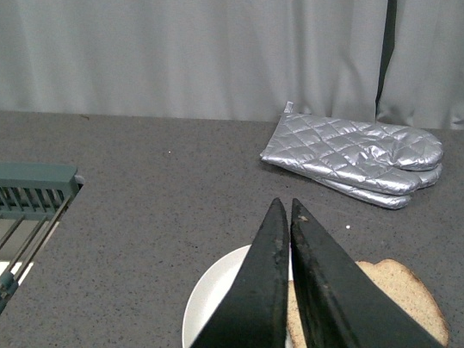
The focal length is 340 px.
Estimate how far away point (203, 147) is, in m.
0.582
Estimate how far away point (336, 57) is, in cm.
58.6
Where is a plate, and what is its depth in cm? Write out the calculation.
Position in the image: (215, 282)
Edge pixels: (182, 330), (239, 248)
Size in the image = √((239 - 182)² + (330 - 248)²) = 100 px
True size ≈ 10.0 cm
Depth = focal length · true size / size in the image = 340 · 10.0 / 100 = 34.0 cm
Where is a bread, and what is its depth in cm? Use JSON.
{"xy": [395, 279], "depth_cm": 33.9}
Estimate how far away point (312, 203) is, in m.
0.479
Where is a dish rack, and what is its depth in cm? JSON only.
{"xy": [21, 199], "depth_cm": 50.3}
